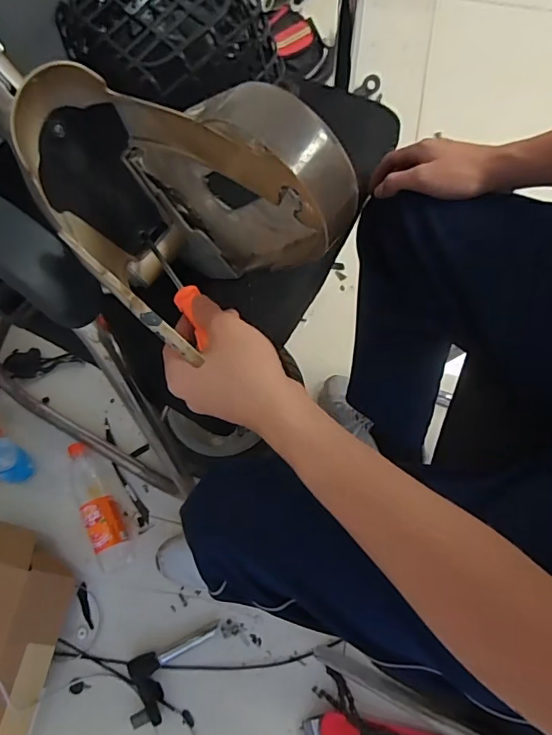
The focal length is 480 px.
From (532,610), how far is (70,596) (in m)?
0.735

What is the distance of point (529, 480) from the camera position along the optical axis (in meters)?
0.427

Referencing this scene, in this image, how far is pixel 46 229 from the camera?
31.1cm

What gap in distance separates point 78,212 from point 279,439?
0.865ft

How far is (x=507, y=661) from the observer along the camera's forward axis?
0.255 meters

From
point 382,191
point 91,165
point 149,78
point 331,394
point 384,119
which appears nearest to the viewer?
point 91,165

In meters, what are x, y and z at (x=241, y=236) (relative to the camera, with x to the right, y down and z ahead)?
(-0.036, -0.114, 0.443)

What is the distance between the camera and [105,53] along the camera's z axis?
48.6cm

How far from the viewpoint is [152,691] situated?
70.4 cm

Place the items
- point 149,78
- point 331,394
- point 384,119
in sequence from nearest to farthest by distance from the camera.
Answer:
1. point 149,78
2. point 384,119
3. point 331,394

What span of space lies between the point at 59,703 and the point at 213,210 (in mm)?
769

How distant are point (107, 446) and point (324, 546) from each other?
0.598 metres

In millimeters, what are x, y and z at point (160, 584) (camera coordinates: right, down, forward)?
(-206, 385, 781)

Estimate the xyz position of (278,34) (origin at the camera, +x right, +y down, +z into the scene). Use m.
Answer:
(-0.012, -0.819, 1.293)

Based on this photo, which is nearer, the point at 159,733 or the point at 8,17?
the point at 8,17

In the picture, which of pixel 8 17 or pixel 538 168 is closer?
pixel 538 168

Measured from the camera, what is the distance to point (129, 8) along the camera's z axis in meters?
0.497

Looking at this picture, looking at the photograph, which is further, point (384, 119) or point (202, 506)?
point (384, 119)

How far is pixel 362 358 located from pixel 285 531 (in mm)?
360

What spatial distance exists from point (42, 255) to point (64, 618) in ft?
2.242

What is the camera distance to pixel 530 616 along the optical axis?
10.26 inches

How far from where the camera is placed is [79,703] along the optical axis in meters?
0.676

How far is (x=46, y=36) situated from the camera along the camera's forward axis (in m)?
0.614
